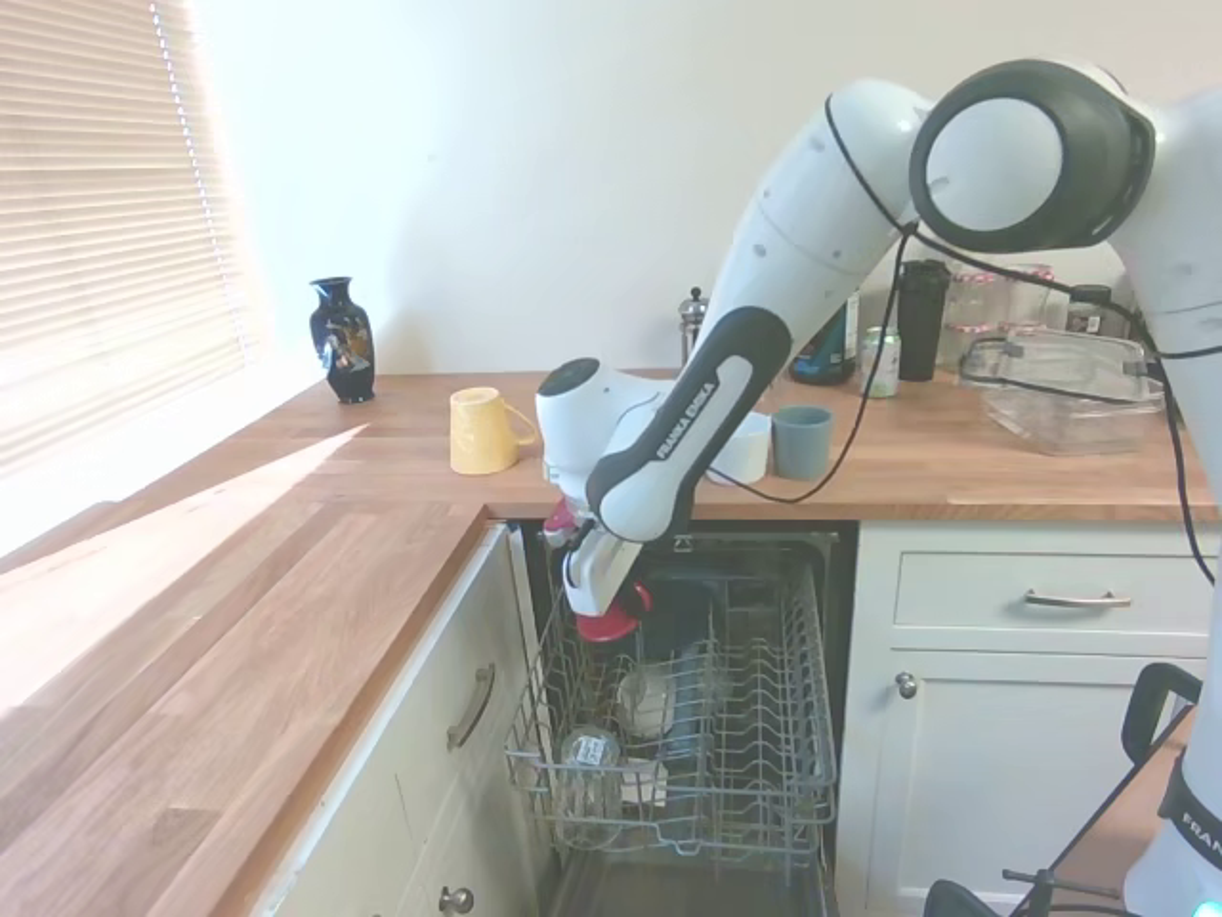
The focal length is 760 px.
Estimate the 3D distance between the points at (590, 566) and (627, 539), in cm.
8.1
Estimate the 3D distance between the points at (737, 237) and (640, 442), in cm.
18.6
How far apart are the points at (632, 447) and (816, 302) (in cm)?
19.5
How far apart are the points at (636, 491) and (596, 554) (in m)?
0.166
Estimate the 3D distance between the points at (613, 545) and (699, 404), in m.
0.278
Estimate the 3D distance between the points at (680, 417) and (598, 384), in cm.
13.7
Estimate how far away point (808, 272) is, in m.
0.574
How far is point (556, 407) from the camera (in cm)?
74.1
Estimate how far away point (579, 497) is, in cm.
80.0
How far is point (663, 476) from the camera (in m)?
0.655
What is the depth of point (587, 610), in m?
0.823
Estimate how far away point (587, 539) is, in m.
0.816
